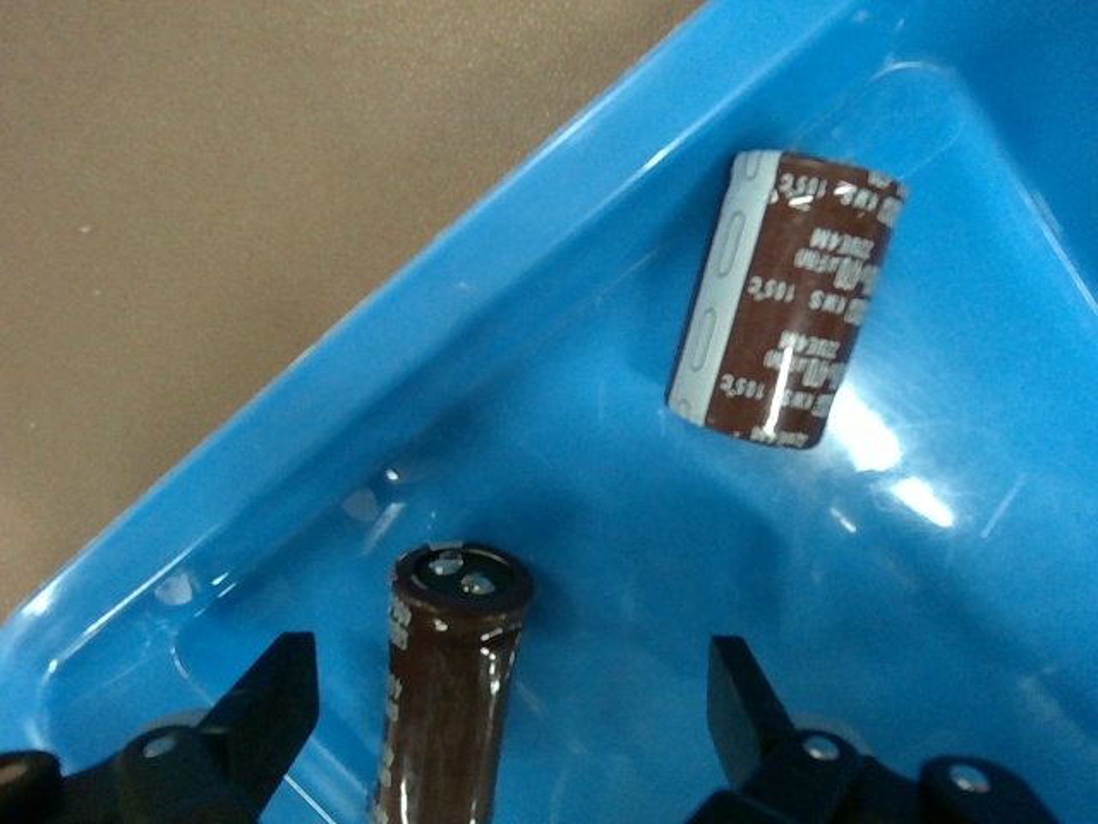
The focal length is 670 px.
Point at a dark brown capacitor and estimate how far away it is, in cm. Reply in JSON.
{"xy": [458, 601], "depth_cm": 12.9}
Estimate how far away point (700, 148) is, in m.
0.10
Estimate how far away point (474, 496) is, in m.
0.15
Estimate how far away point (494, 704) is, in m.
0.13
